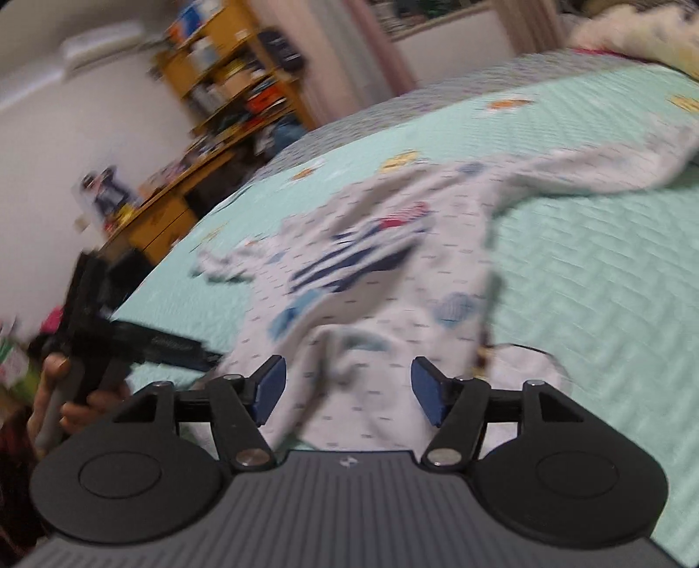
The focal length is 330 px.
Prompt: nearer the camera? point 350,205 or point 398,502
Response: point 398,502

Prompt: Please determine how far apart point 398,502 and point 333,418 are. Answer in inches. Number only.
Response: 7

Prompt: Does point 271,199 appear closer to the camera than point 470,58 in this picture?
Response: yes

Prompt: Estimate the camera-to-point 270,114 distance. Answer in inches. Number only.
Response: 87

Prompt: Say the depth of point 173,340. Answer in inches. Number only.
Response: 10

